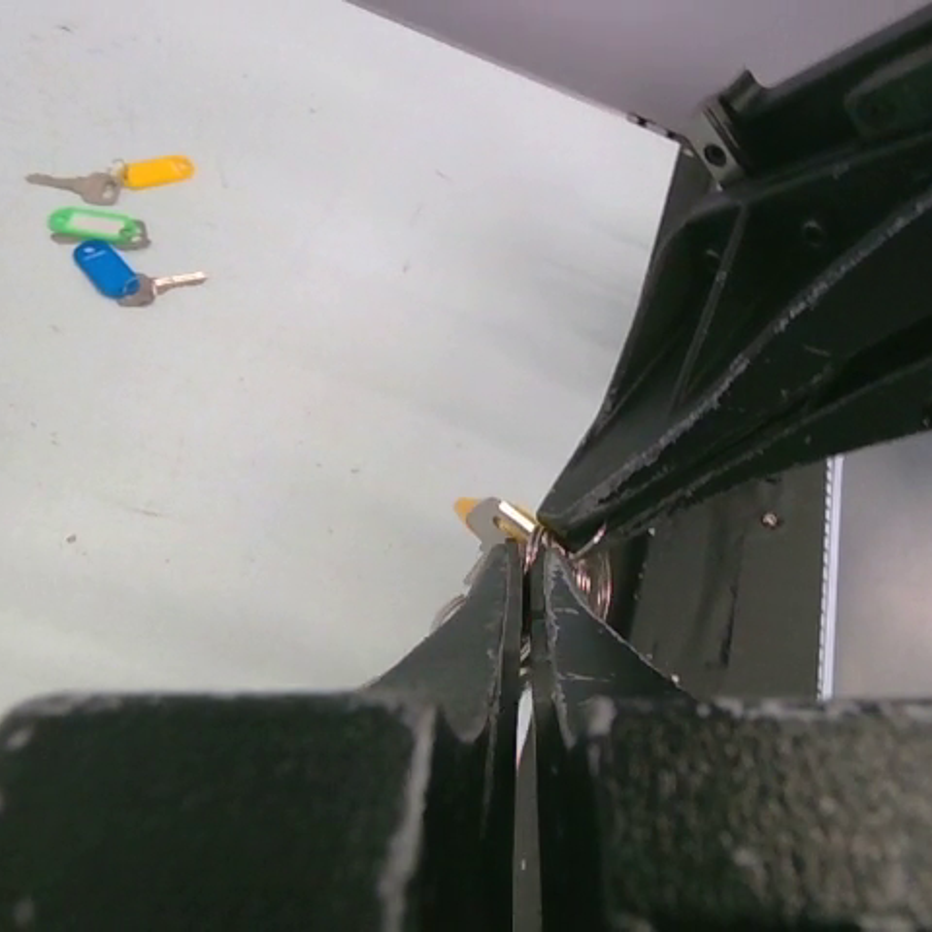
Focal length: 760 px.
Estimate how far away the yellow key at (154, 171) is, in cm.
47.5
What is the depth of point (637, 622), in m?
0.433
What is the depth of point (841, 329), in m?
0.128
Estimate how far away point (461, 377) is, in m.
0.488
